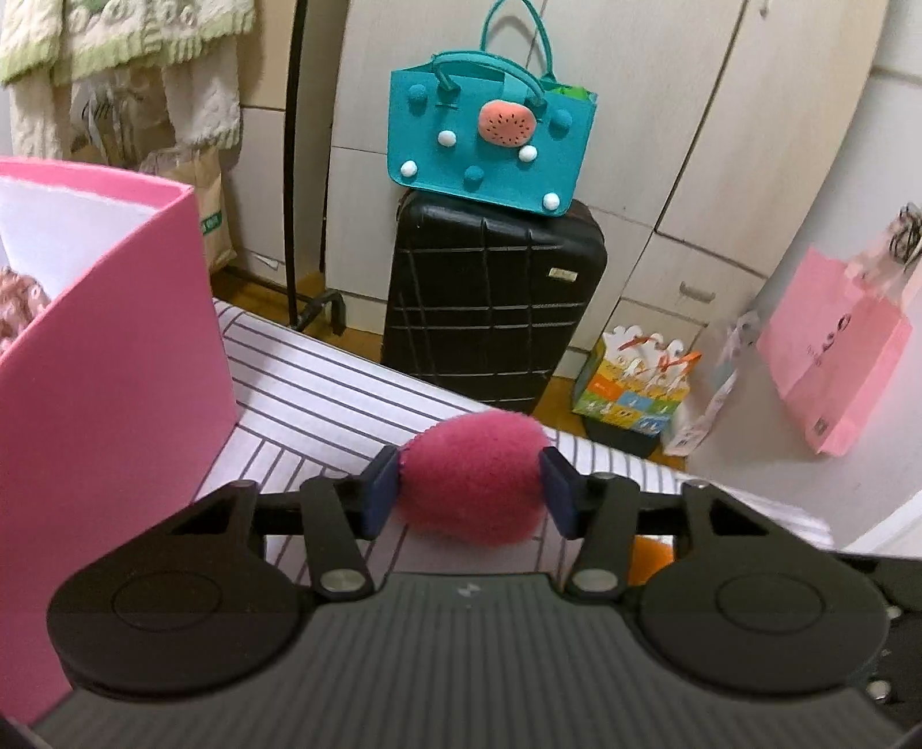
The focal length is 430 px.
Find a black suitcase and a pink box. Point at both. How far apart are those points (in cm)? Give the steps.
Black suitcase: pixel (491, 290), depth ≈ 68.7 cm
Pink box: pixel (120, 409), depth ≈ 8.7 cm
Difference in the image plane ≈ 18.2 cm
Depth difference = 68.7 − 8.7 = 60.0 cm
Distance = √(difference in the image plane² + depth difference²) = √(18.2² + 60.0²) = 62.7 cm
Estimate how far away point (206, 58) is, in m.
0.621
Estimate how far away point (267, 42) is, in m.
0.687
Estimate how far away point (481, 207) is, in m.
0.629
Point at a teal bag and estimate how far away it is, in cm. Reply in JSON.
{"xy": [475, 128], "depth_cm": 54.7}
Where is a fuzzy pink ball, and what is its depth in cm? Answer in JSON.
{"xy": [468, 474], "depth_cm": 13.1}
